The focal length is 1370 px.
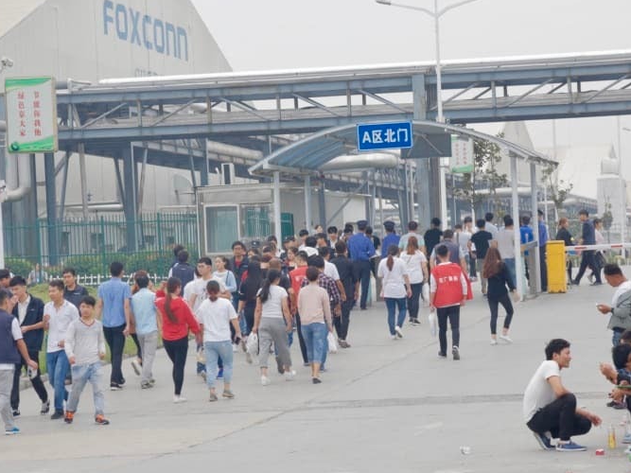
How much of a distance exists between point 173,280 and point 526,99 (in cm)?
3392

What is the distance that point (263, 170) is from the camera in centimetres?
2986

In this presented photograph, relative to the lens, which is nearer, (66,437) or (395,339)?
(66,437)

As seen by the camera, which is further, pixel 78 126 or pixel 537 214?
pixel 78 126

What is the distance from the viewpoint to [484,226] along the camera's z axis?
101 ft

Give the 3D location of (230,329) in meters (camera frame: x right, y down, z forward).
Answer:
(-1.16, 1.27, 18.70)

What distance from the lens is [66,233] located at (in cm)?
4008

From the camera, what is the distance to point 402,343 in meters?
23.7

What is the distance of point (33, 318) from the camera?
1805 cm

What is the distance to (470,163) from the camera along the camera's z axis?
143 feet

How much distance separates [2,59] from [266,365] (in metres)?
8.28

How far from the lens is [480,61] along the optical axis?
4988cm

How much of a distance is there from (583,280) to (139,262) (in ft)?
41.3

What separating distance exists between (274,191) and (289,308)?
10.5 meters

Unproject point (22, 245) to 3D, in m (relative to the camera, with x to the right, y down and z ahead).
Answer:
(-9.47, 0.29, 44.39)

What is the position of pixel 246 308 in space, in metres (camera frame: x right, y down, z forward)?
(-1.13, 1.19, 22.41)

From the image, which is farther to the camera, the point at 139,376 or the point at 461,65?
the point at 461,65

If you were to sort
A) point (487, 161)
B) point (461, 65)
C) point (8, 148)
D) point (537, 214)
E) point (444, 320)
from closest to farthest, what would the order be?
point (444, 320)
point (8, 148)
point (537, 214)
point (461, 65)
point (487, 161)

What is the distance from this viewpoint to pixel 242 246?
23.0 metres

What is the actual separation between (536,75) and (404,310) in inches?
1063

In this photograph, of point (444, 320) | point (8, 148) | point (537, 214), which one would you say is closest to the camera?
point (444, 320)

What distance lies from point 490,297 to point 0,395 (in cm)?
871

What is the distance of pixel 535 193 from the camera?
31039 millimetres
